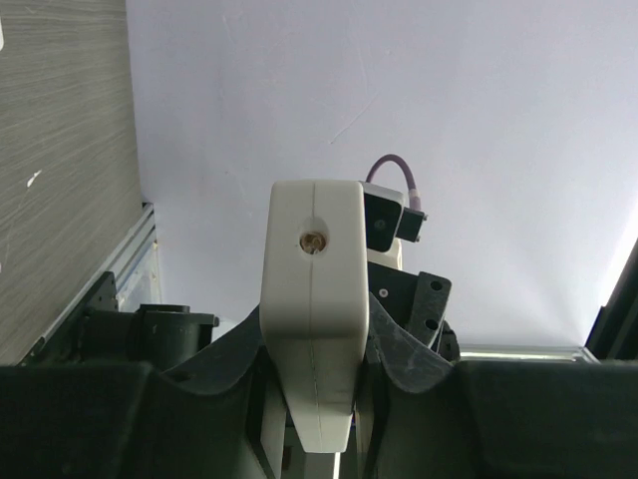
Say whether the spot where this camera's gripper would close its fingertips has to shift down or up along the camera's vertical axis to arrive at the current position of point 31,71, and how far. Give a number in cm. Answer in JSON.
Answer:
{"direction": "up", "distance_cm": 17.0}

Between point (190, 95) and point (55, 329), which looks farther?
point (190, 95)

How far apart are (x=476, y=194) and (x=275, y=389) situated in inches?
29.55

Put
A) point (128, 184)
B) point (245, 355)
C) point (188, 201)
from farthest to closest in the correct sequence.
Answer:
point (188, 201), point (128, 184), point (245, 355)

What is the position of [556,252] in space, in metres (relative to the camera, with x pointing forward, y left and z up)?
(0.850, -0.477, -0.027)

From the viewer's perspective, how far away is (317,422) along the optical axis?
5.07 inches

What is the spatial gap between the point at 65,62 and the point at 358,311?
0.491 meters

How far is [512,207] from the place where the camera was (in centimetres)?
79.9

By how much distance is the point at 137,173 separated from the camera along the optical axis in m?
0.682

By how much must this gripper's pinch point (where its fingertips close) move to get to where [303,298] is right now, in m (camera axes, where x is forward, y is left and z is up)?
(-0.067, 0.002, 0.007)

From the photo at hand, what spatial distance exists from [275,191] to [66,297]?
476 millimetres

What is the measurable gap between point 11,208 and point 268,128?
16.05 inches

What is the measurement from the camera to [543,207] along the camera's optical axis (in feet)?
2.631

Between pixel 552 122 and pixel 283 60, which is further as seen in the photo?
pixel 552 122

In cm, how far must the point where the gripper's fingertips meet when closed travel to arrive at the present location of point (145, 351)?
39.1

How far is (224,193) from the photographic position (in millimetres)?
747

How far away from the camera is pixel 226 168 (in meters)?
0.727

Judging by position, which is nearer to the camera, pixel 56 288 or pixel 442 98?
pixel 56 288

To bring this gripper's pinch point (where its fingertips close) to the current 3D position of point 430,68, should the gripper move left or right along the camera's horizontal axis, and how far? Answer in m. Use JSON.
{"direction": "right", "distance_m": 0.177}

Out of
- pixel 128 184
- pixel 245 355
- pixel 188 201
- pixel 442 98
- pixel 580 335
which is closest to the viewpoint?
pixel 245 355

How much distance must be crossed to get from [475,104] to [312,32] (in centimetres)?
29.0

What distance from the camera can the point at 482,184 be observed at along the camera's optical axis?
775 millimetres

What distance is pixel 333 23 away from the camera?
0.638 metres

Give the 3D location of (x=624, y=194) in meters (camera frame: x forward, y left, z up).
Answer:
(0.794, -0.576, 0.085)

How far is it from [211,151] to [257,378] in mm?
674

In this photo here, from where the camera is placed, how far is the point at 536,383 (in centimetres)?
3.3

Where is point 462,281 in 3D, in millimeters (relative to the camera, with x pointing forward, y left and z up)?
(872, -292, -86)
